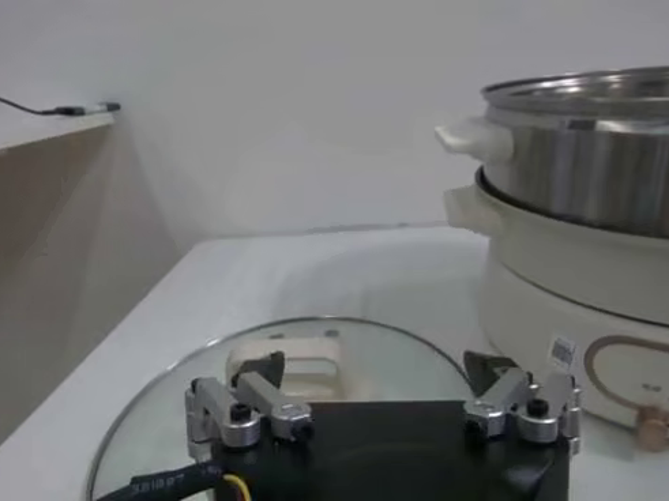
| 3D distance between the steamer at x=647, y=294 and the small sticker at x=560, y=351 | 74 mm. |
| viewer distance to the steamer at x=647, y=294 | 256 mm. |
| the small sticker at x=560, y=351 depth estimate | 308 mm. |
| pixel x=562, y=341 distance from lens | 305 mm. |
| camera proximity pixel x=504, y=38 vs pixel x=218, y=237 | Pixel x=504, y=38. |
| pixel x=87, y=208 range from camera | 738 mm. |
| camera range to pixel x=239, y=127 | 672 mm. |
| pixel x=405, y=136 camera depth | 655 mm. |
